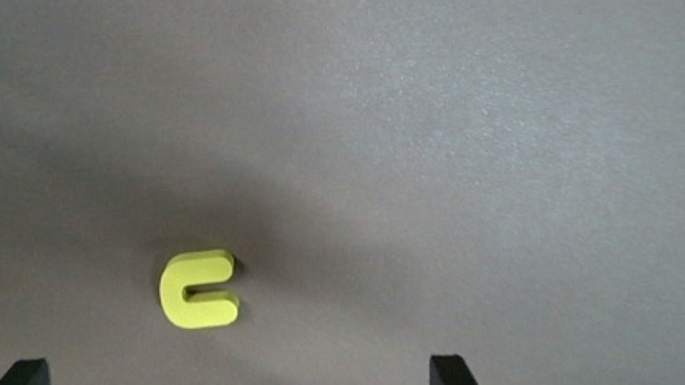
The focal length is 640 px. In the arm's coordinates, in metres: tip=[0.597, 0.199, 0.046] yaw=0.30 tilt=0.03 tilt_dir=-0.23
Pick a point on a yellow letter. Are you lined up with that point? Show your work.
Yellow letter: at (199, 287)
Spot straight below the gripper: (245, 292)
Offset right in the picture ~ -0.015 m
Offset up in the picture ~ 0.003 m
Picture right, in the arm's axes = (cos(yaw), sin(yaw)) = (cos(0.30), sin(0.30)) = (0.955, 0.296)
Picture up, in the arm's axes = (-sin(yaw), cos(yaw)) = (-0.296, 0.955)
Move = offset right * picture right + offset up * picture up = -0.015 * (0.955, 0.296) + 0.003 * (-0.296, 0.955) = (-0.015, -0.002) m
New position = tip + move = (0.597, 0.199) + (-0.015, -0.002) = (0.582, 0.197) m
Distance to move = sqrt((-0.015)**2 + (-0.002)**2) = 0.015 m
Lined up (within 0.02 m)? 0.015 < 0.02, so yes
